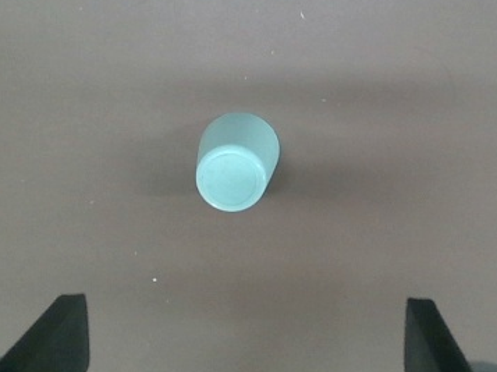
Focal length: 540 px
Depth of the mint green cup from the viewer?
approximately 0.423 metres
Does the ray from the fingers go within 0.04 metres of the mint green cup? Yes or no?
yes
